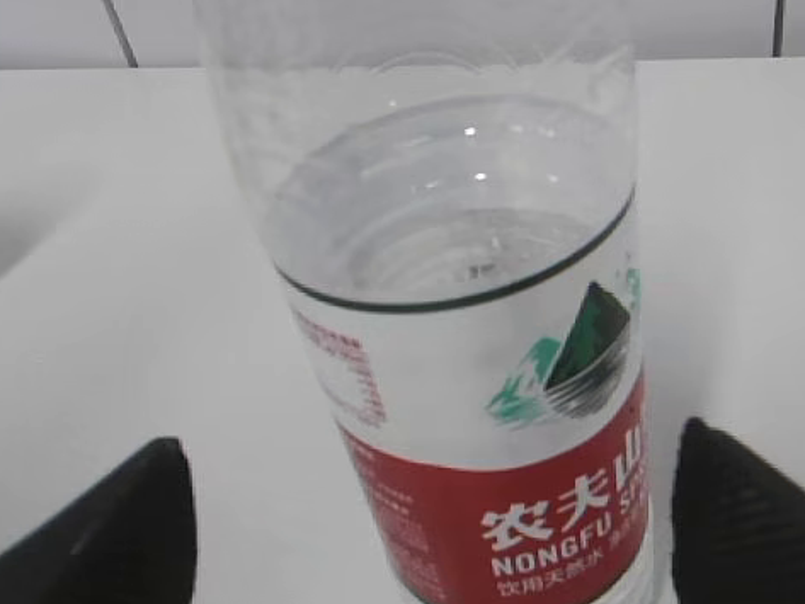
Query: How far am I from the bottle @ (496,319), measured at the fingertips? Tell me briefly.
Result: Right now, the bottle @ (496,319) is 2.6 centimeters from the gripper tips.
